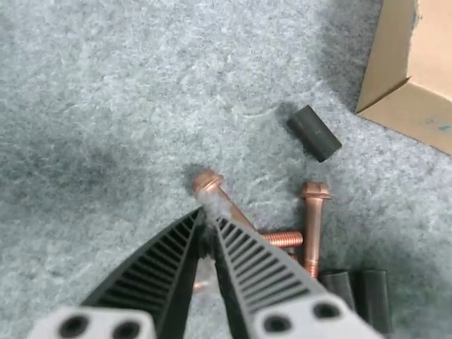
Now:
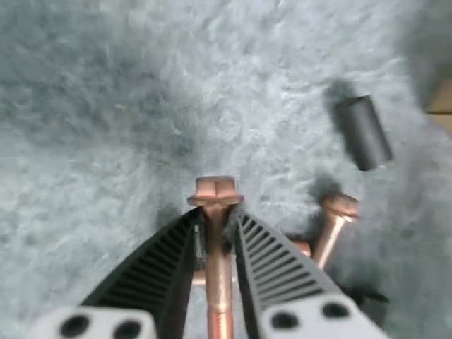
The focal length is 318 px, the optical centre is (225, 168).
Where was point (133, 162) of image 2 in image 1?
[139, 187]
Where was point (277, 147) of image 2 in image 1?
[252, 158]
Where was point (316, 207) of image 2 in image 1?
[297, 200]
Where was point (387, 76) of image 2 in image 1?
[318, 94]
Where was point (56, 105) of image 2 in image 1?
[74, 155]
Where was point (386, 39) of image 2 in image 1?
[309, 71]
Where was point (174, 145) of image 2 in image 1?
[170, 170]
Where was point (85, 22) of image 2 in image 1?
[92, 93]
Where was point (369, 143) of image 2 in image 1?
[319, 137]
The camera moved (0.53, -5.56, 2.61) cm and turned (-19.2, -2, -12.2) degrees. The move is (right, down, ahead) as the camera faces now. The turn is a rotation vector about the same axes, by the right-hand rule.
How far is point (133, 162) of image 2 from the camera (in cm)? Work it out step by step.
In image 1: (139, 187)
Lens distortion: small
Corrected for the turn = (139, 187) rotated by (19.2, 2, 12.2) degrees = (157, 61)
Shift in y = 61 - 162 = -101 px
Pixels from centre = 61 - 168 = -107 px
Depth = (focal length * move down - pixels from centre * move ahead) / shift = (318 * (-5.56) - (-107) * 2.61) / (-101) = (-1768.08 - (-279.27)) / (-101) = -1488.81 / (-101) = 14.7 cm
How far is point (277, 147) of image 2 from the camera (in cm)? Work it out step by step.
In image 1: (252, 158)
Lens distortion: small
Corrected for the turn = (252, 158) rotated by (19.2, 2, 12.2) degrees = (279, 54)
Shift in y = 54 - 147 = -93 px
Pixels from centre = 54 - 168 = -114 px
Depth = (focal length * move down - pixels from centre * move ahead) / shift = (318 * (-5.56) - (-114) * 2.61) / (-93) = (-1768.08 - (-297.54)) / (-93) = -1470.54 / (-93) = 15.8 cm
